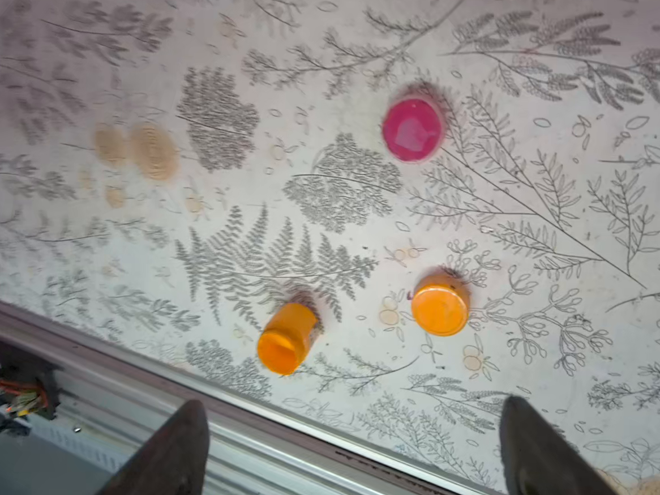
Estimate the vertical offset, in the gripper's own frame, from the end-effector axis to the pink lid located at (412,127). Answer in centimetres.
Up by 3.4 cm.
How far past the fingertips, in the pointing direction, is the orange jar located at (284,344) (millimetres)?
117 mm.
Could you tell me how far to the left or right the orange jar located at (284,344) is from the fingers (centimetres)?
Left by 4.4 cm.
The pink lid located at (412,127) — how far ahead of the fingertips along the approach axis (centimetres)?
13.2 cm.
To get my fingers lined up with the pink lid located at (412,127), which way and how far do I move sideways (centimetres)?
Right by 3.0 cm.
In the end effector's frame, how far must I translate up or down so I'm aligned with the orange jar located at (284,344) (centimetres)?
Down by 9.3 cm.
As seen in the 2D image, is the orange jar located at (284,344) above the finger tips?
Yes.
